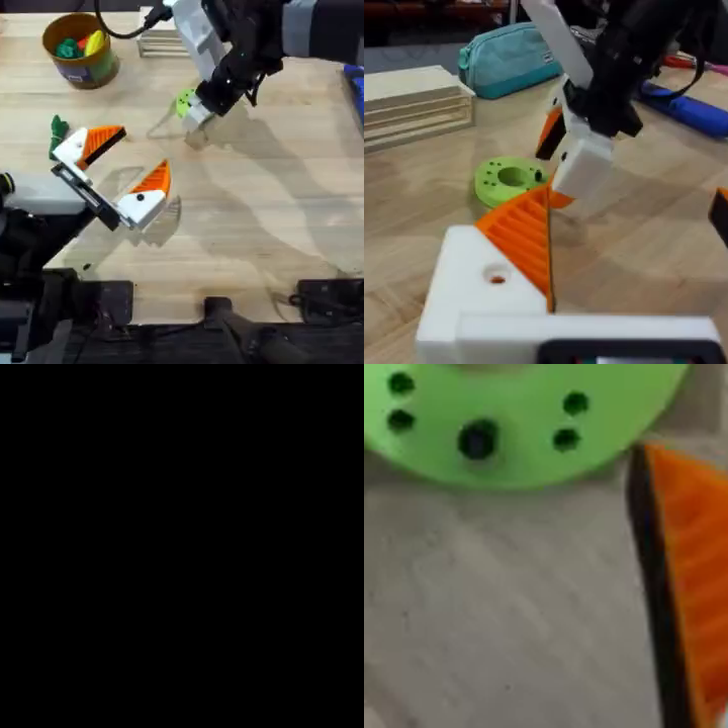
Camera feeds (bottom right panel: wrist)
Q: Tell me how far it is between the spot at pixel 648,395 and the spot at pixel 464,640. (Unit: cm)
A: 8.2 cm
Q: Answer this for the image: the spot at pixel 550,716 closer to the camera than the spot at pixel 648,395?
A: no
Q: What's the depth to the spot at pixel 464,640, in cm?
A: 25.2 cm
Q: I need to know: is the spot at pixel 408,640 over 12 cm from the camera?
A: yes
Q: Range to the spot at pixel 372,481, in cm?
A: 23.2 cm
Q: Estimate the distance that separates the spot at pixel 627,701 and the spot at pixel 380,519. (Unit: cm)
A: 8.5 cm
Q: i need the depth for the spot at pixel 627,701
(Unit: cm)
A: 26.4 cm
Q: Length of the straight line joining the spot at pixel 372,481 and the spot at pixel 408,640, in cm?
A: 4.6 cm
